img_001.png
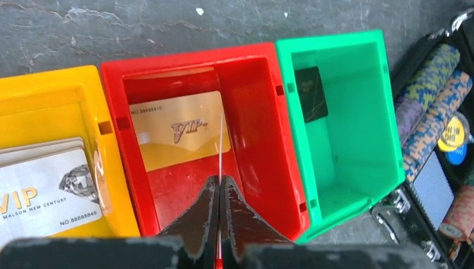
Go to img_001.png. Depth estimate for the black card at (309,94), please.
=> By my estimate, the black card at (309,94) is 31.8 cm from the camera.
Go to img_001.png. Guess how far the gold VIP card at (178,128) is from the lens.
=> Measured from the camera, the gold VIP card at (178,128) is 25.4 cm away.
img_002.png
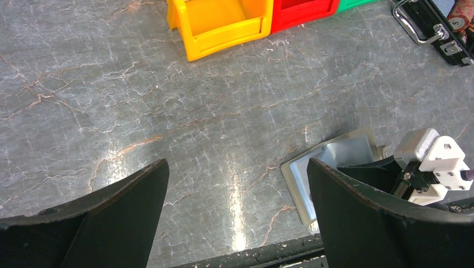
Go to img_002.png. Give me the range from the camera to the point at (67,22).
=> The camera's distance to the point at (67,22) comes out to 27.6 cm.
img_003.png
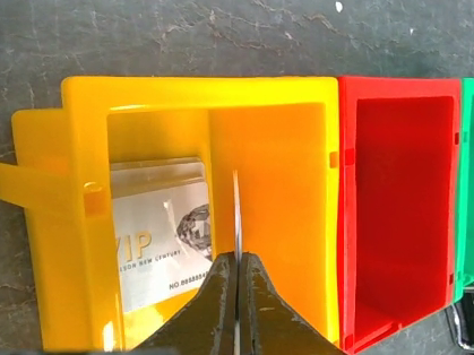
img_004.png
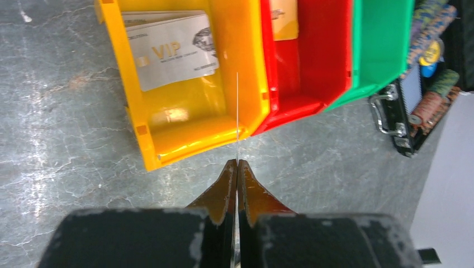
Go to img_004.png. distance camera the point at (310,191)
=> The point at (310,191) is at a depth of 42.5 cm.
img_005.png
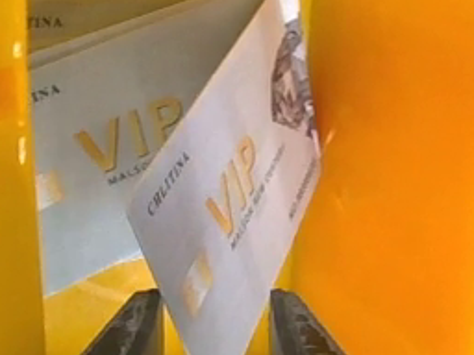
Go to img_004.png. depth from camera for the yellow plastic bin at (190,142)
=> From the lens, the yellow plastic bin at (190,142) is about 23.9 cm away.
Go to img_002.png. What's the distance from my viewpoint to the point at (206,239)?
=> The z-distance from the camera to the point at (206,239) is 31.9 cm.
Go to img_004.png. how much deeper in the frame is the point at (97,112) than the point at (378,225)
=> From the viewpoint, the point at (97,112) is farther than the point at (378,225) by approximately 19.7 cm.
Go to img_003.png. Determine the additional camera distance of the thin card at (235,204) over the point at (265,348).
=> Subtracting the depth of the point at (265,348) from that of the thin card at (235,204) gives 15.9 cm.
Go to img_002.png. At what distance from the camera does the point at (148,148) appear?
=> From where the picture was taken, the point at (148,148) is about 30.0 cm away.
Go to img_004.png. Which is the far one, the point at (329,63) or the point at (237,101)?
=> Of the point at (329,63) and the point at (237,101), the camera is farther from the point at (329,63).
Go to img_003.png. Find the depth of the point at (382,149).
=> The point at (382,149) has a depth from the camera of 32.1 cm.
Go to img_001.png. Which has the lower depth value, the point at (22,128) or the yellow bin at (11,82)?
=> Measured from the camera, the closer of the point at (22,128) and the yellow bin at (11,82) is the yellow bin at (11,82).
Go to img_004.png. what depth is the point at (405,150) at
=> The point at (405,150) lies at roughly 50.8 cm from the camera.
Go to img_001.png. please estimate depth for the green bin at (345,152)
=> Along the camera's viewing axis, the green bin at (345,152) is 33.2 cm out.
